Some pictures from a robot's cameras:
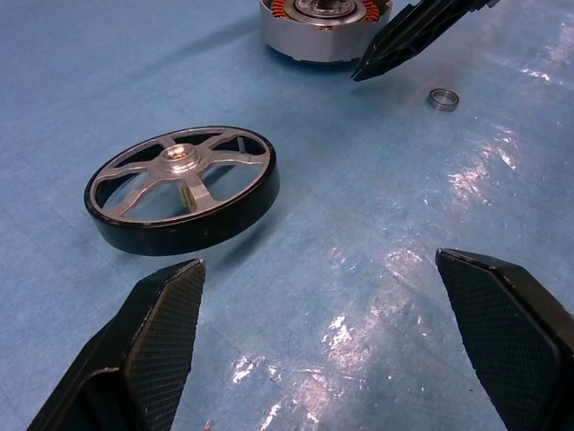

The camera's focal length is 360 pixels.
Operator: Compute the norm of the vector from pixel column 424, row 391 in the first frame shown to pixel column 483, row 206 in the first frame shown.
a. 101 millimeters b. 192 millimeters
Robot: a.
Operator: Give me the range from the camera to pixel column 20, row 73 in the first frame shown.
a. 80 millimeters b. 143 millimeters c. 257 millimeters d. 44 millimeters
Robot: c.
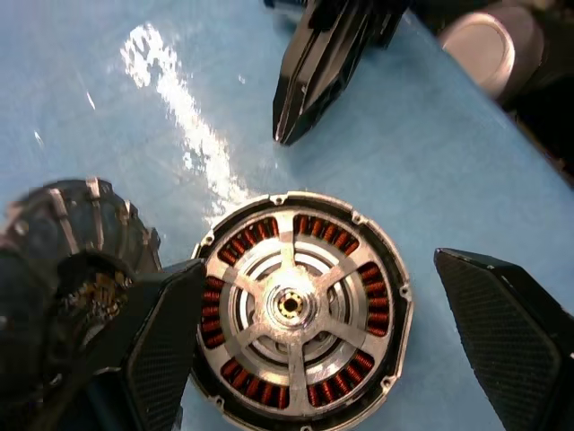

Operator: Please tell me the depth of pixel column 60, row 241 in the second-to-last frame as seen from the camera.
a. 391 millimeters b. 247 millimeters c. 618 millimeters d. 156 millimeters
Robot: d.
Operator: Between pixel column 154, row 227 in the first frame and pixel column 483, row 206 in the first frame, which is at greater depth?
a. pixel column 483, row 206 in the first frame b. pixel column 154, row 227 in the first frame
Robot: a.
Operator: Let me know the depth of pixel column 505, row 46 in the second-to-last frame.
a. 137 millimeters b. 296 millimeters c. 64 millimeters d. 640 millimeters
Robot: b.
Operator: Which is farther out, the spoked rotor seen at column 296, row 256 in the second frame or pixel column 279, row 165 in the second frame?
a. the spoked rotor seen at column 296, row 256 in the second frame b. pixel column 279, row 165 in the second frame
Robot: b.
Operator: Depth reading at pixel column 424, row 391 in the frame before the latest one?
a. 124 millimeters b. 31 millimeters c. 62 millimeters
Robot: a.
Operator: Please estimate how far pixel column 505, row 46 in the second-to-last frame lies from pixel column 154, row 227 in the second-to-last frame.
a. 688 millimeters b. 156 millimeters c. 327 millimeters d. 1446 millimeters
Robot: c.
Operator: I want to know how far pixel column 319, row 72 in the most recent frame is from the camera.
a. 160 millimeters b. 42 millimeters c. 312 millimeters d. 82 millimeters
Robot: a.
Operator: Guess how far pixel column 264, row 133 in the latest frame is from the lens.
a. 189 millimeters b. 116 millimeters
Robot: a.
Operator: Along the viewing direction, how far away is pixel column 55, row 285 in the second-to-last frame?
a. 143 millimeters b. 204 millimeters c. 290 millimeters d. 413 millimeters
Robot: a.
